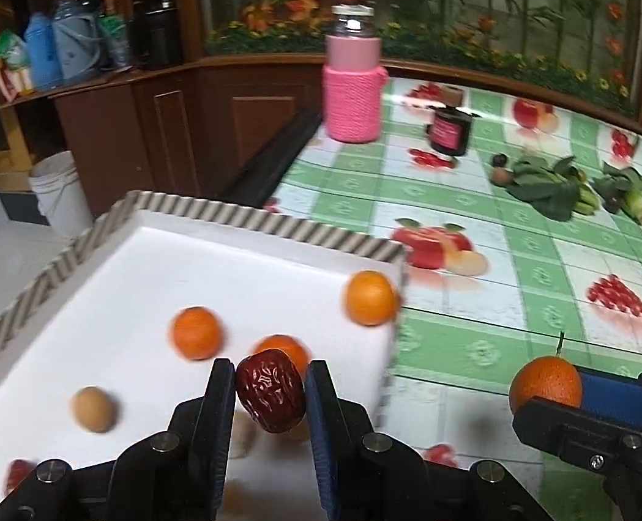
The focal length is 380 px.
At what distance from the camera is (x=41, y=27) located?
972 millimetres

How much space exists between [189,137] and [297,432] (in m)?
1.42

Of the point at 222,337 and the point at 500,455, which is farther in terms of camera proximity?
the point at 222,337

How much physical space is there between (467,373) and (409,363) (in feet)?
0.13

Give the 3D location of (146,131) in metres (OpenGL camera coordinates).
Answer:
(-0.636, 0.498, -1.249)

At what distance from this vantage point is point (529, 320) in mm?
257

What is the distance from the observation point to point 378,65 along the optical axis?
0.44 m

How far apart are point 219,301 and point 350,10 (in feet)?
1.25

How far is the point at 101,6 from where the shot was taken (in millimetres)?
1116

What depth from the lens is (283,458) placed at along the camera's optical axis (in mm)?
165

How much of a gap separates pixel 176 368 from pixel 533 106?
65.0 centimetres

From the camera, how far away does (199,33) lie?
1154mm

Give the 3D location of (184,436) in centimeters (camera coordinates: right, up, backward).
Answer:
(-3.1, -4.1, -7.6)

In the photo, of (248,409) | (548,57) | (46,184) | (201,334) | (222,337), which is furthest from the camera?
(46,184)

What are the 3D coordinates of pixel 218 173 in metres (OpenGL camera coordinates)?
(-0.421, 0.368, -1.506)

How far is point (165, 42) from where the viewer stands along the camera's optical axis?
111.1 cm

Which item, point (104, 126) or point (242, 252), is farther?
point (104, 126)

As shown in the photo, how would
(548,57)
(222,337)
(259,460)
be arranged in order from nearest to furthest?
1. (259,460)
2. (222,337)
3. (548,57)

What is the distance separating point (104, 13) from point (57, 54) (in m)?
0.26

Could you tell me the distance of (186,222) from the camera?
28.4cm

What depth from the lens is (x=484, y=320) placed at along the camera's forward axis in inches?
10.11

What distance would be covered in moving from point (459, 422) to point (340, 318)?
10.0 centimetres
